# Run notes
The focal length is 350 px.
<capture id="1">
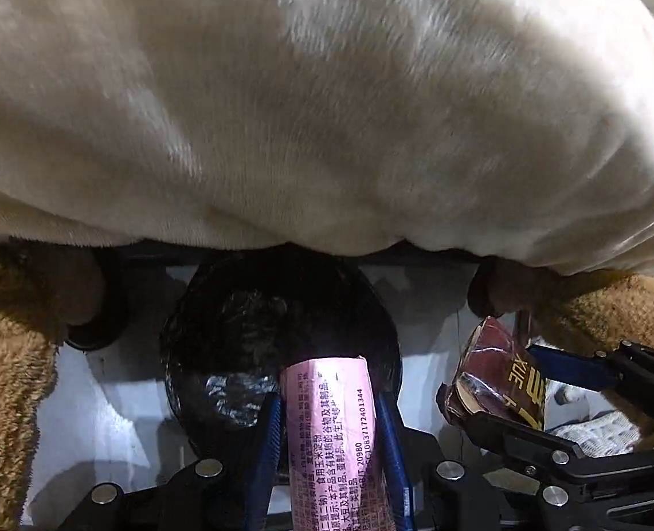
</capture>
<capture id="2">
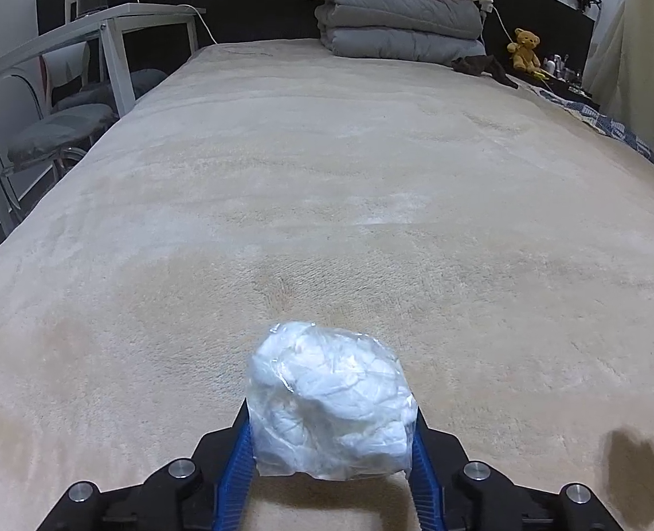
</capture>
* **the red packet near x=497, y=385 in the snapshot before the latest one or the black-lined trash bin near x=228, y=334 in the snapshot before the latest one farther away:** the black-lined trash bin
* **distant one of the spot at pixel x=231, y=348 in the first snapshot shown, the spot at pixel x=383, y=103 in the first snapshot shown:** the spot at pixel x=231, y=348 in the first snapshot shown
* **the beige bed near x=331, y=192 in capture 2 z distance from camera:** 25.7cm
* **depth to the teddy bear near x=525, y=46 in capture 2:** 141.0cm
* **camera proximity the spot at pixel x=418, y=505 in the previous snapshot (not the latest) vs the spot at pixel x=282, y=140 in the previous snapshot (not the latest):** the spot at pixel x=418, y=505 in the previous snapshot (not the latest)
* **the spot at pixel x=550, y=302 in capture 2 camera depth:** 19.2cm
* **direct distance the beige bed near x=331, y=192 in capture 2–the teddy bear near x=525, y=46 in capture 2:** 193.9cm
